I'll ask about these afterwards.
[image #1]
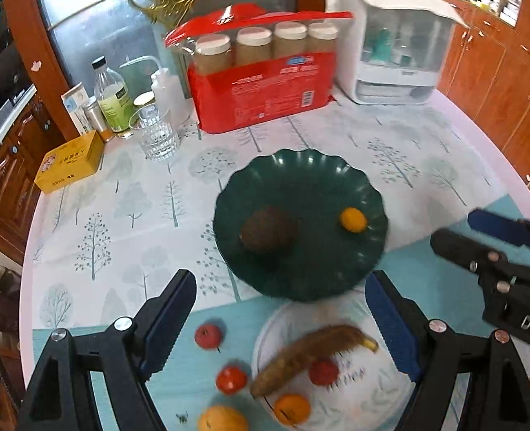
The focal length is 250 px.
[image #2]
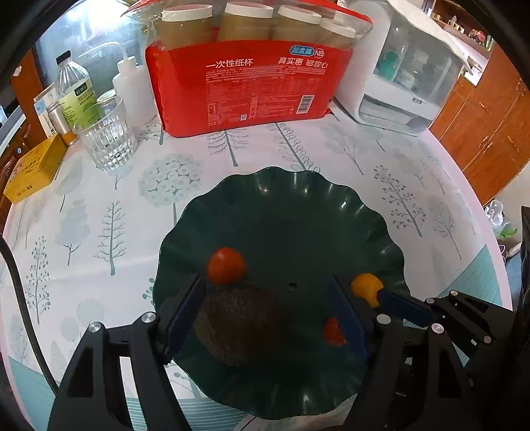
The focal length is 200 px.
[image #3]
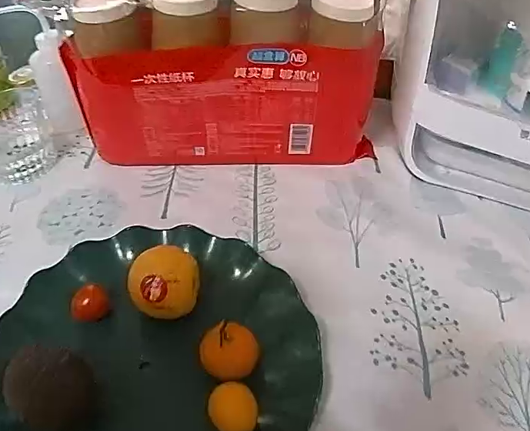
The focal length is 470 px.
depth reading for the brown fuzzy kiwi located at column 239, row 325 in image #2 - 11.4 cm
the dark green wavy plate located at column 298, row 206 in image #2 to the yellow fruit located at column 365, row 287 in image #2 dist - 11.0 cm
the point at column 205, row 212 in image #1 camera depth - 38.1 cm
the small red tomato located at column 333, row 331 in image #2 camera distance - 14.8 cm
